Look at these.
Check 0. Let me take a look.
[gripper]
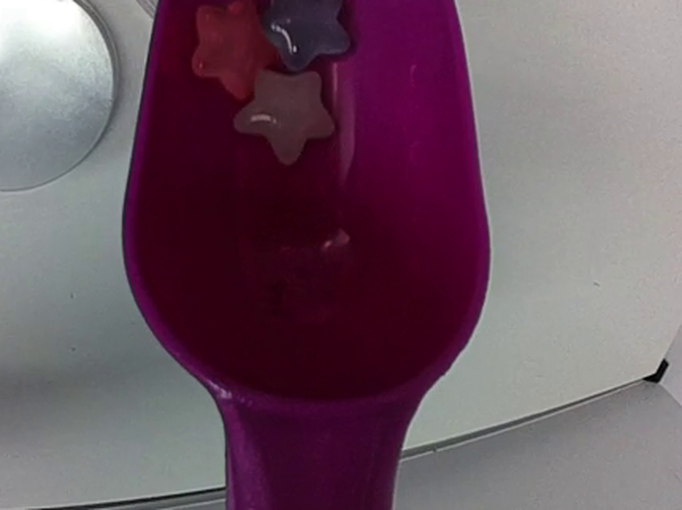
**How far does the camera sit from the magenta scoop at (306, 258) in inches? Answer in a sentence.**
From where the picture was taken, the magenta scoop at (306, 258) is about 4.2 inches away.

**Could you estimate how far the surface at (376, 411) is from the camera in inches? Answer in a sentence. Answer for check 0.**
The distance between the lens and the surface at (376, 411) is 2.6 inches.

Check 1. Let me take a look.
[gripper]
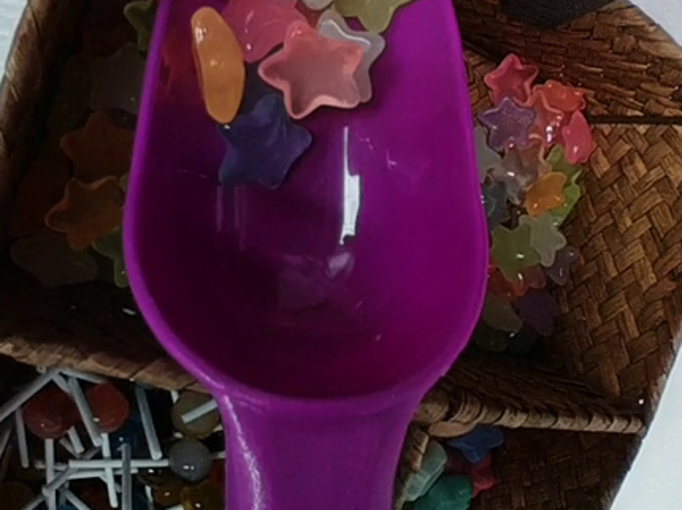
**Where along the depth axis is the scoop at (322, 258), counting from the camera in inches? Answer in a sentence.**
The camera is separated from the scoop at (322, 258) by 4.1 inches.

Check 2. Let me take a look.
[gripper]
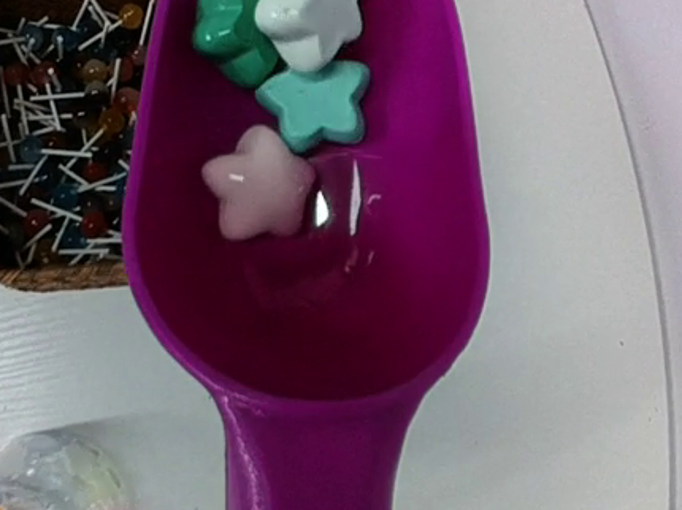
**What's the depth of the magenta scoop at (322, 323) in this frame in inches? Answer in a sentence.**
The magenta scoop at (322, 323) sits 3.8 inches from the camera.

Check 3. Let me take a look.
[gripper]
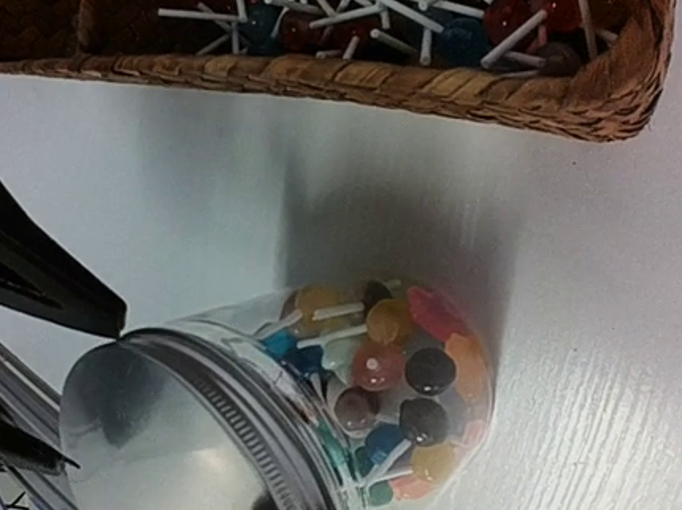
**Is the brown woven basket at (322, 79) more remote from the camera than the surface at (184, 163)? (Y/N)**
N.

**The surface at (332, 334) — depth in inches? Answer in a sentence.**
By my estimate, the surface at (332, 334) is 5.4 inches from the camera.

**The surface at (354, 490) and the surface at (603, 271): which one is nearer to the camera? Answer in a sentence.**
In the comparison between the surface at (354, 490) and the surface at (603, 271), the closer to the camera is the surface at (354, 490).

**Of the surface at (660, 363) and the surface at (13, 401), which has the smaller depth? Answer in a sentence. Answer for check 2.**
In the depth comparison of the surface at (660, 363) and the surface at (13, 401), the closer one is the surface at (13, 401).

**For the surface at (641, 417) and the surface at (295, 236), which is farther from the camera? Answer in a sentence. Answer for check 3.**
When the surface at (641, 417) and the surface at (295, 236) are compared by camera distance, the farther is the surface at (295, 236).

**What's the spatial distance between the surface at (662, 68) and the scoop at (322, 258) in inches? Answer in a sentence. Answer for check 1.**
A straight line from the surface at (662, 68) to the scoop at (322, 258) would be 4.9 inches long.

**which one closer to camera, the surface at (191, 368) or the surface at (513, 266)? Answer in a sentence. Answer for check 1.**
Between the surface at (191, 368) and the surface at (513, 266), the one more in the foreground is the surface at (191, 368).

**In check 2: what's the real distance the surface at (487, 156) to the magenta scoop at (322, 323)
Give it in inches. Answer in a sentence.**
The 3D distance between the surface at (487, 156) and the magenta scoop at (322, 323) comes to 12.6 inches.

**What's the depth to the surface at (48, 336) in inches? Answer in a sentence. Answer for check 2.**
The range from the camera to the surface at (48, 336) is 10.4 inches.

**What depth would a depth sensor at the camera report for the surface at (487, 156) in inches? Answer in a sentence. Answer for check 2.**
The surface at (487, 156) lies at roughly 15.1 inches from the camera.

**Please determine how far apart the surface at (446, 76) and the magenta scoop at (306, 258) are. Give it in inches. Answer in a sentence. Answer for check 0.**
The direct distance between the surface at (446, 76) and the magenta scoop at (306, 258) works out to 1.7 inches.

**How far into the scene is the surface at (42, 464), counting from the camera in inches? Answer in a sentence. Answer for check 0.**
The surface at (42, 464) has a depth from the camera of 10.9 inches.

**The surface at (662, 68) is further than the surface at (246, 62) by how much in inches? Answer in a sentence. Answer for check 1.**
The surface at (662, 68) is farther from the camera than the surface at (246, 62) by 1.8 inches.

